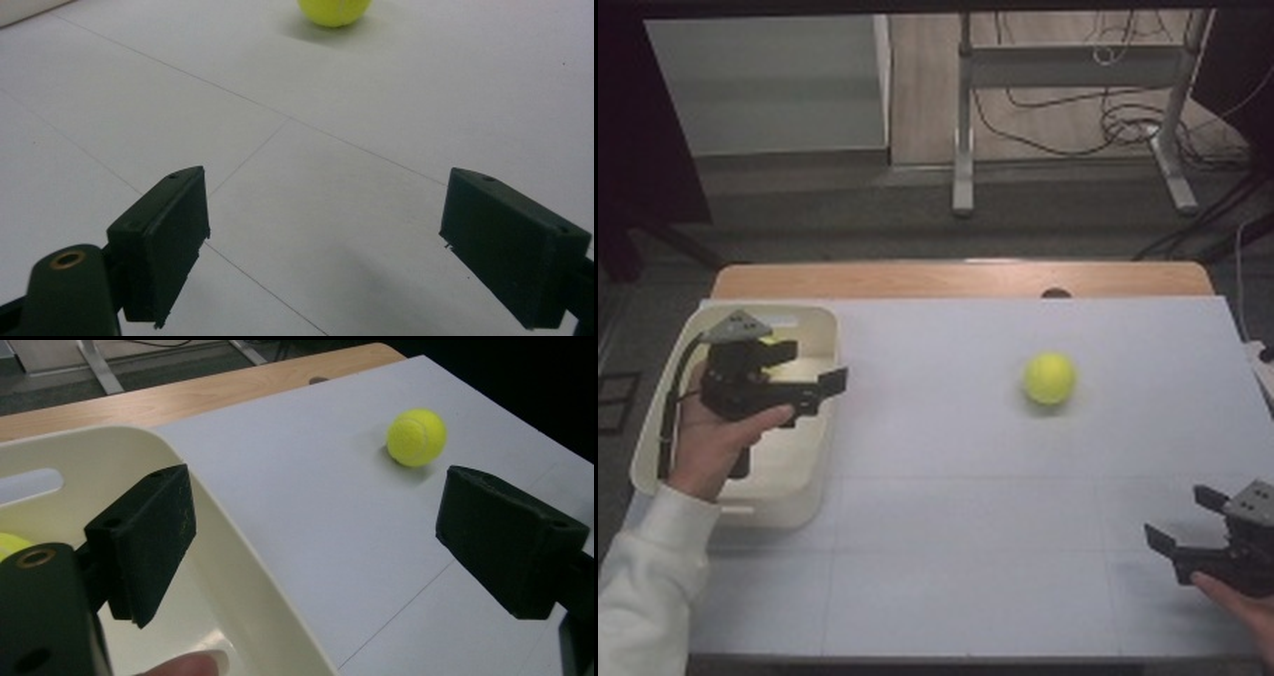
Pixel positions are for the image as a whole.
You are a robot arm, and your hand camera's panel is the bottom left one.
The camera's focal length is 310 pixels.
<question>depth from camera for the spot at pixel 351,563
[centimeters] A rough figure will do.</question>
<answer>About 27 centimeters.</answer>
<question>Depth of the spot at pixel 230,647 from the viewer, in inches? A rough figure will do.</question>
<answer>About 8 inches.</answer>
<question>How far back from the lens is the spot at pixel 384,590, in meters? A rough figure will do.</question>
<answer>About 0.26 meters.</answer>
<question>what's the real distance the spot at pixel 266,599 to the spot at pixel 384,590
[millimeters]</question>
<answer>About 139 millimeters.</answer>
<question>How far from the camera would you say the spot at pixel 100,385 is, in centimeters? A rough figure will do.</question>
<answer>About 141 centimeters.</answer>
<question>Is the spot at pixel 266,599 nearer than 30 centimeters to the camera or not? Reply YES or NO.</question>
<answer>YES.</answer>
